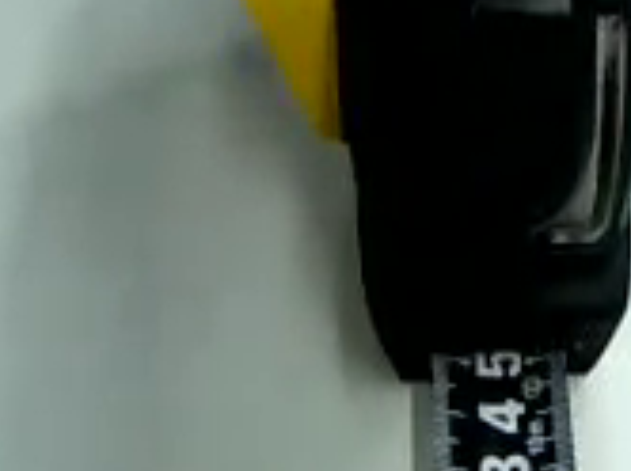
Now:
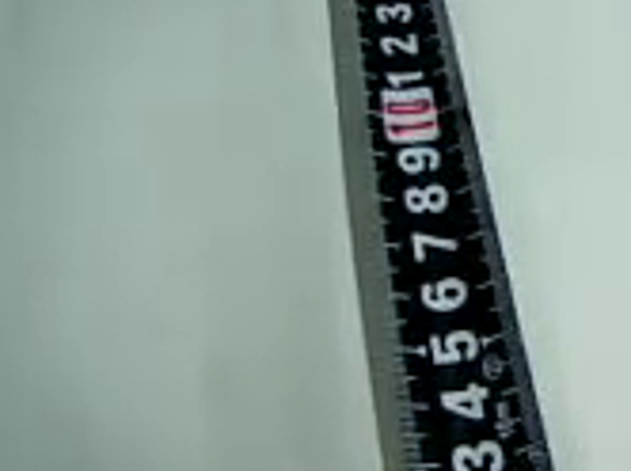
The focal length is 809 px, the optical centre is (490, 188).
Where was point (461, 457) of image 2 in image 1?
moved
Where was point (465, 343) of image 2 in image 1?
moved
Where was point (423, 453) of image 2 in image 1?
moved
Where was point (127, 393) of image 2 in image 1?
out of view
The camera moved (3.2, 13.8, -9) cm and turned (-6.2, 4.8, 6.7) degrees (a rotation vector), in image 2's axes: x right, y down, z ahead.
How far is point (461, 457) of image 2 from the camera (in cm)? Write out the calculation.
Same point in image 1: it moved, so can't triangulate
Estimated depth ≈ 12.7 cm
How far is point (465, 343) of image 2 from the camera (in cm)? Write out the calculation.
Same point in image 1: it moved, so can't triangulate
Estimated depth ≈ 13.8 cm
